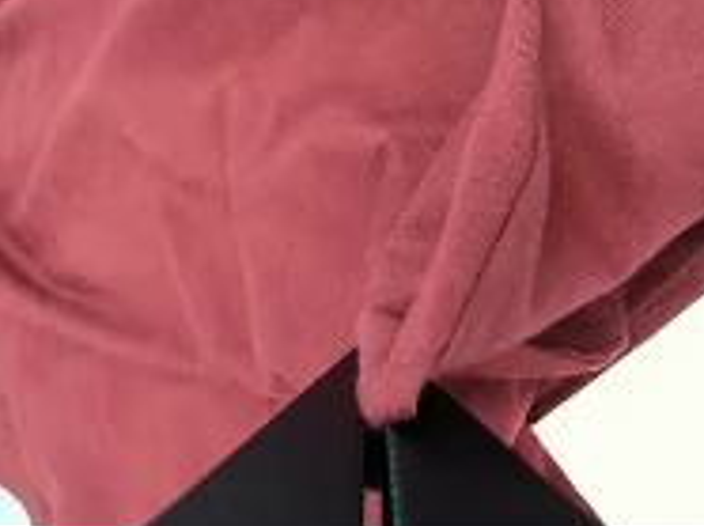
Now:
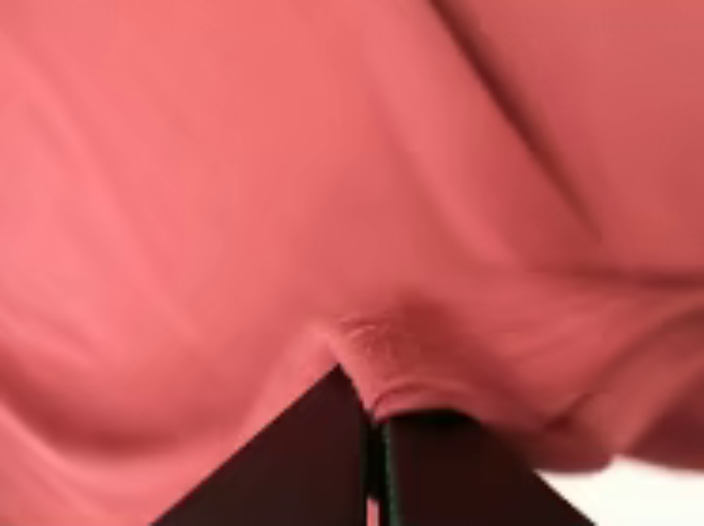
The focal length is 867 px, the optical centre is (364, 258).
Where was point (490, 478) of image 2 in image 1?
on the gripper
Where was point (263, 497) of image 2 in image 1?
on the gripper
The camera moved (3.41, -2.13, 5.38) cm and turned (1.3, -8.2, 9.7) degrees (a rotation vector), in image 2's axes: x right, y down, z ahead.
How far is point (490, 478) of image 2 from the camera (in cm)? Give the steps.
Same point in image 1: it moves with the camera, so can't triangulate
Depth by eye ≈ 13.4 cm
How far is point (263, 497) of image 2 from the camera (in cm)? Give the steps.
Same point in image 1: it moves with the camera, so can't triangulate
Depth by eye ≈ 12.9 cm
